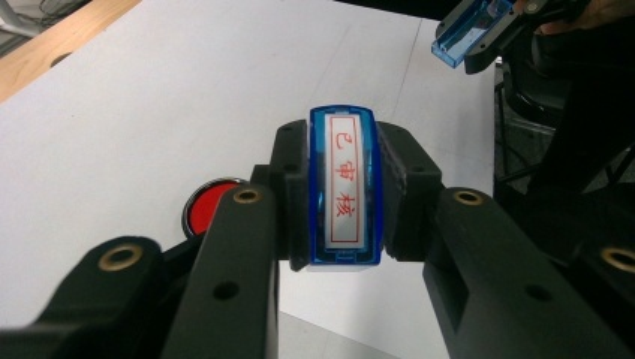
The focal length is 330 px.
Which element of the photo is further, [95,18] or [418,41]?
[95,18]

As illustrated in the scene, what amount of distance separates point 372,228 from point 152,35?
445 mm

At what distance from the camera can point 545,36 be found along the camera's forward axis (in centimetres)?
31.3

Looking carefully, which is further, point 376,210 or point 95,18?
point 95,18

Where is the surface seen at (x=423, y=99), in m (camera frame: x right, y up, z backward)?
(0.120, 0.091, -0.369)

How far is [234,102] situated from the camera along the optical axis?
1.158ft

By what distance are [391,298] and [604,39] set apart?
0.949ft

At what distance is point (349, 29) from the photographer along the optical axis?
446 mm

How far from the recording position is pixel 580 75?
0.304 meters

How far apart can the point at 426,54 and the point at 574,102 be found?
0.174 metres

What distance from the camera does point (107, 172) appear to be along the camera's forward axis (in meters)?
0.293

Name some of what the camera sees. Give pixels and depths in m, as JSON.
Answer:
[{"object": "cap", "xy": [466, 30], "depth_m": 0.218}]

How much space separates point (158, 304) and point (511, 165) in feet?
4.327

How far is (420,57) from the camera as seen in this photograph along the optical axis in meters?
0.415

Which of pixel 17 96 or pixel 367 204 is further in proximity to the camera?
pixel 17 96

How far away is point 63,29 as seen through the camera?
470 millimetres

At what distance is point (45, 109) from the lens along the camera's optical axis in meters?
0.334

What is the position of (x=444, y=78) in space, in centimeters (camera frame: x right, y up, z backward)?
(15.4, 12.3, -39.3)
